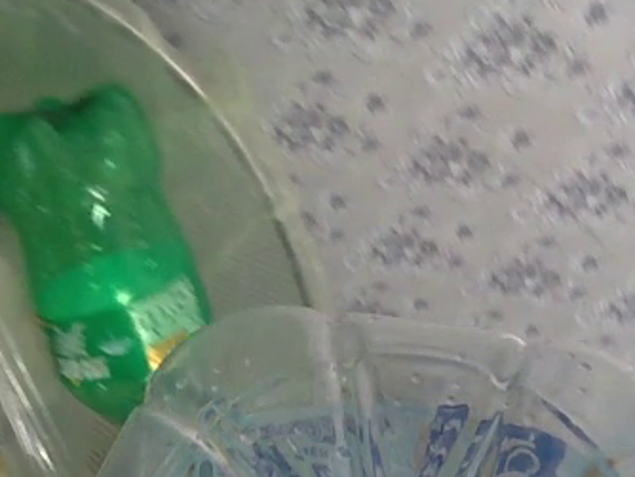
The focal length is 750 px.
Question: How far does the spot at (261, 225) lie from the point of view of this shot?
Answer: 31.0 cm

Question: Camera-wise, the spot at (605, 249) or the spot at (0, 381), which is closer?
Answer: the spot at (0, 381)

Question: I'd like to know the distance between the spot at (0, 381) and the spot at (605, 249).
Answer: 37.1 cm

Question: Find which of the spot at (430, 299) and the spot at (432, 31) lies farther from the camera.
Answer: the spot at (430, 299)

